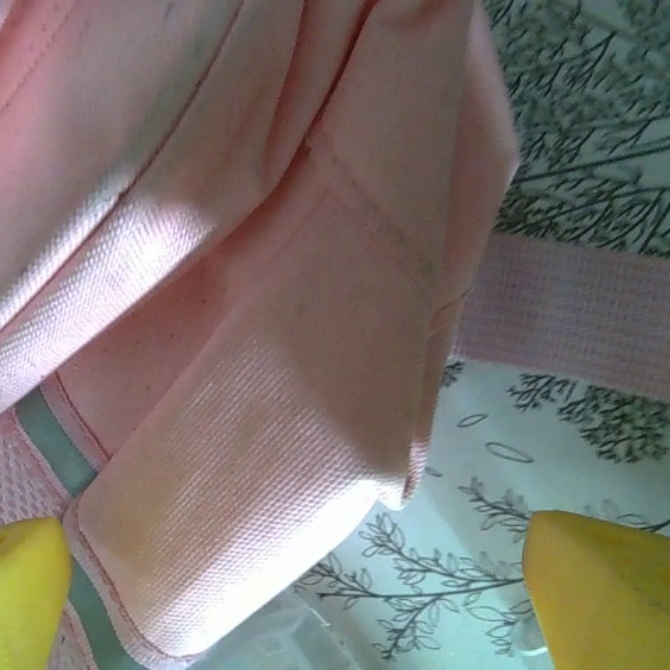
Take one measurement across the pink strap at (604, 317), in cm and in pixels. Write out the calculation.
Physical size: about 2.5 cm
Edge pixels: (592, 380), (618, 253)
Size in the image = sqrt((618 - 592)^2 + (380 - 253)^2) = 130 px
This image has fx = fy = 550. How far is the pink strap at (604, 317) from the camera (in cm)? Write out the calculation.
Distance = focal length * physical size / size in the image = 550 * 2.5 / 130 = 10.6 cm
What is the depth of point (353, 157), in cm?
9.6
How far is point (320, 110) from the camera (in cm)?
9.9
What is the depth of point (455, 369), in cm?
11.5
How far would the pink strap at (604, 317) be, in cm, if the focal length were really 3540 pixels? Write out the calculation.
Distance = focal length * physical size / size in the image = 3540 * 2.5 / 130 = 68.1 cm
